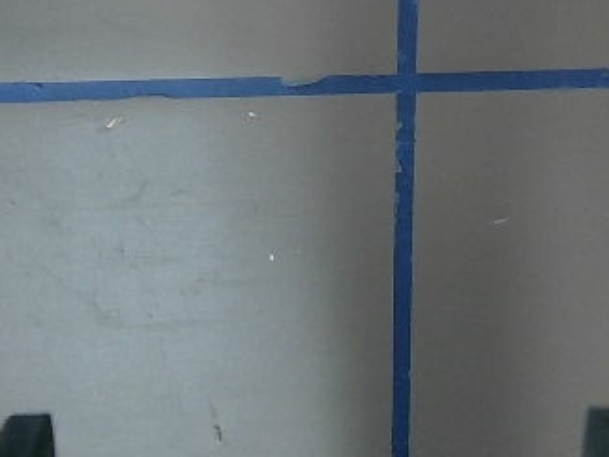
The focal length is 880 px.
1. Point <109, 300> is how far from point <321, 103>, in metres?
0.155 m
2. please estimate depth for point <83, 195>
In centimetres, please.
45.5 cm
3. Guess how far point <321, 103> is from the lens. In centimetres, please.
44.8 cm
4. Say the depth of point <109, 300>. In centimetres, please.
47.0 cm
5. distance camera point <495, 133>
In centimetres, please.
45.6 cm
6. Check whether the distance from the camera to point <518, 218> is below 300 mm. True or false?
False
